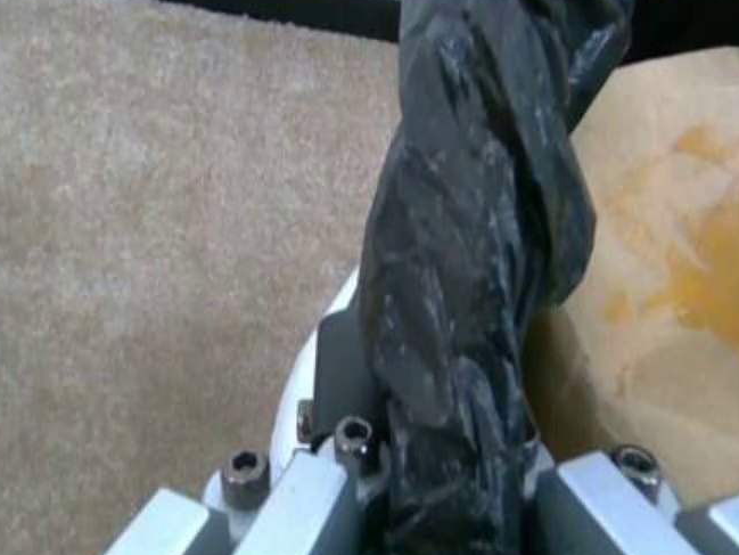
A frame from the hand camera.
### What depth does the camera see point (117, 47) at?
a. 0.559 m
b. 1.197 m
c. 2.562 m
a. 0.559 m

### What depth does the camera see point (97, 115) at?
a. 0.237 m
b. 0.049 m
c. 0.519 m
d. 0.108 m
c. 0.519 m

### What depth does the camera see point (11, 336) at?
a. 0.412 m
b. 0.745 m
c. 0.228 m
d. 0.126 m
a. 0.412 m

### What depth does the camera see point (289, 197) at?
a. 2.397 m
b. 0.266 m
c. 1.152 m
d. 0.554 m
d. 0.554 m

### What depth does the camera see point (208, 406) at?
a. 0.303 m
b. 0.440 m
b. 0.440 m

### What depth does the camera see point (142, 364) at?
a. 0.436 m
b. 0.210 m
a. 0.436 m

